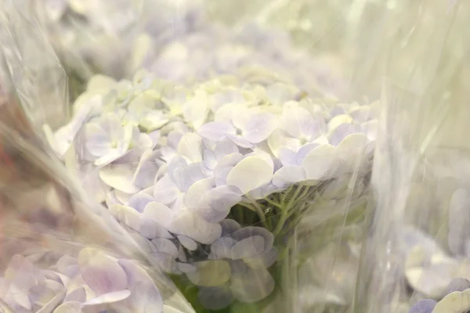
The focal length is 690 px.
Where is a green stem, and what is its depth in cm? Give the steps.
Pixel: (258, 210)
Edge pixels: (248, 198), (269, 228)
Size in the image = sqrt((269 - 248)**2 + (228 - 198)**2) = 37 px
Actual size ~ 1.9 cm
Distance = focal length * actual size / size in the image = 690 * 1.9 / 37 = 35.4 cm
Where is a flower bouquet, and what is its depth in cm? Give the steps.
Pixel: (222, 176)
Edge pixels: (50, 141), (363, 202)
Size in the image = sqrt((363 - 50)**2 + (202 - 141)**2) = 319 px
Actual size ~ 17.0 cm
Distance = focal length * actual size / size in the image = 690 * 17.0 / 319 = 36.8 cm
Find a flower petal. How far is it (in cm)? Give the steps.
Pixel: (195, 227)
Edge pixels: (173, 220), (219, 235)
Size in the image = sqrt((219 - 173)**2 + (235 - 220)**2) = 48 px
Actual size ~ 2.5 cm
Distance = focal length * actual size / size in the image = 690 * 2.5 / 48 = 35.9 cm
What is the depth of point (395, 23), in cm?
39.4
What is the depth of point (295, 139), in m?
0.361
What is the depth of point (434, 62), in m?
0.380
